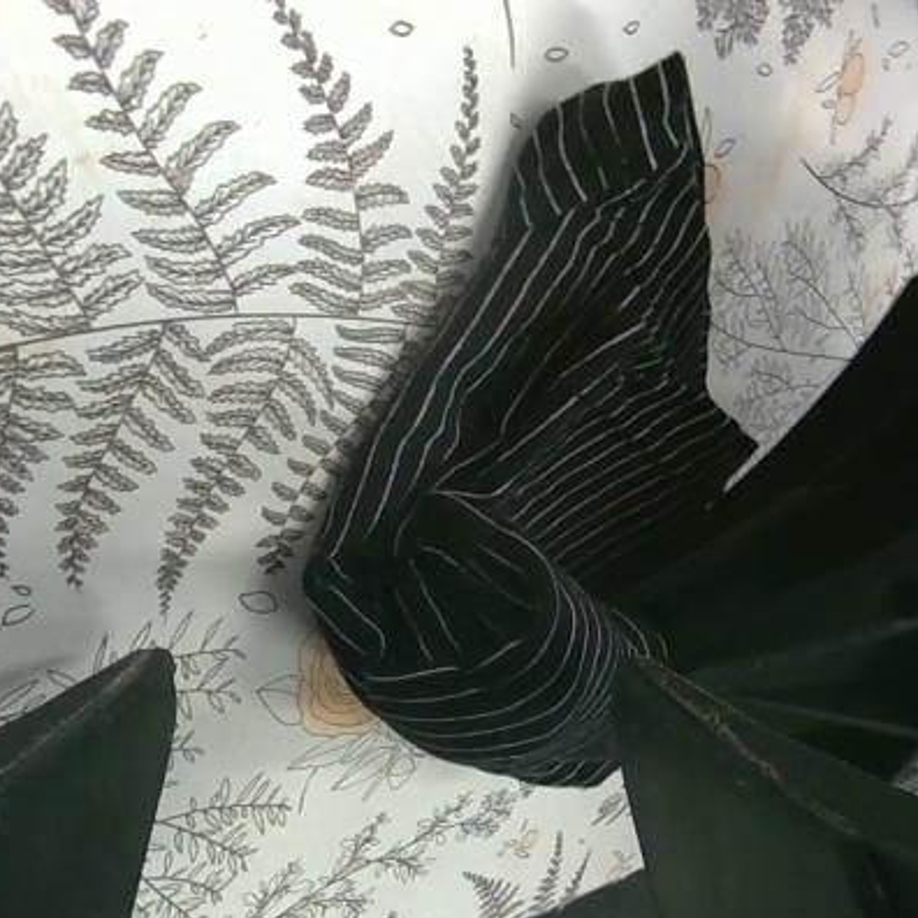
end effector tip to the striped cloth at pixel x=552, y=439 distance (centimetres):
6.4
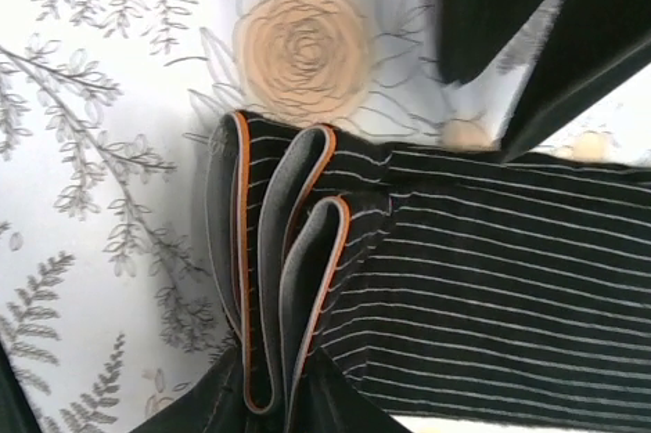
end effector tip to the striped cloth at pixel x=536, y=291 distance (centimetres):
9.1
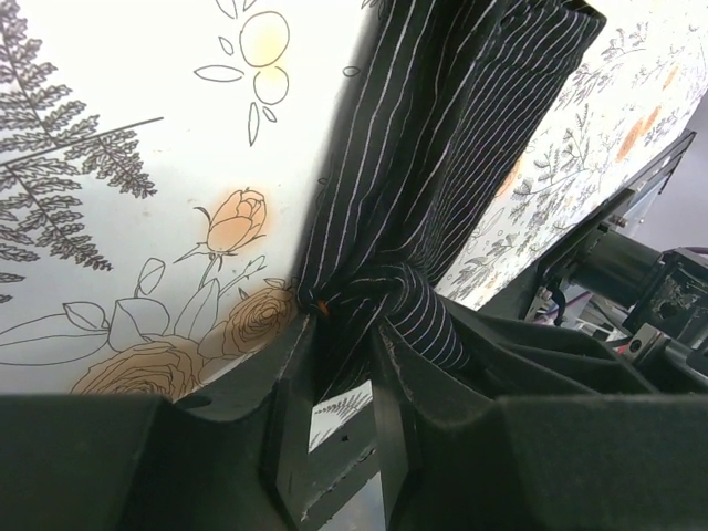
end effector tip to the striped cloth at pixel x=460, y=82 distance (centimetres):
8.3
